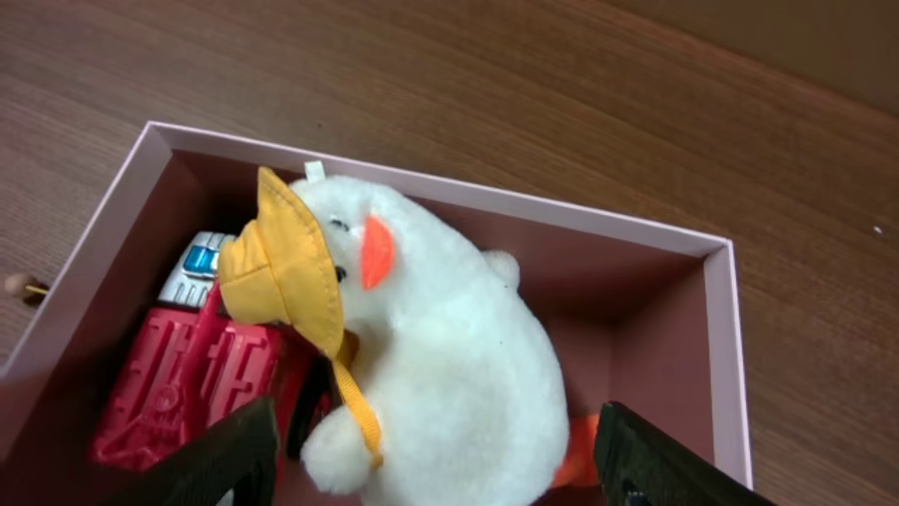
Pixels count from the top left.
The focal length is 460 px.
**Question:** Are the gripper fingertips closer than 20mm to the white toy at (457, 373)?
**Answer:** No.

